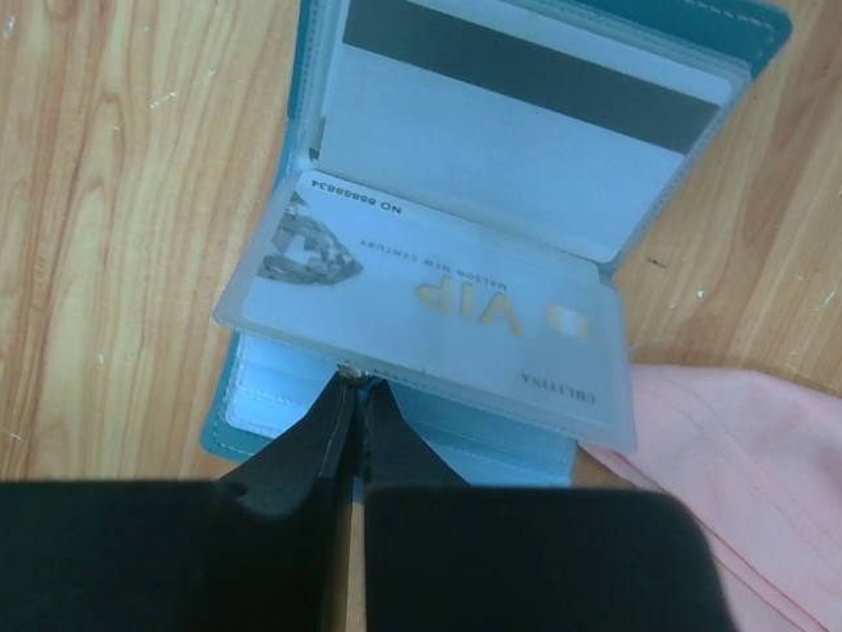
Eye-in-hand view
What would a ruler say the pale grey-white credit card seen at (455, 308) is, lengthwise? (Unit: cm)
Roughly 9.1 centimeters at its longest.
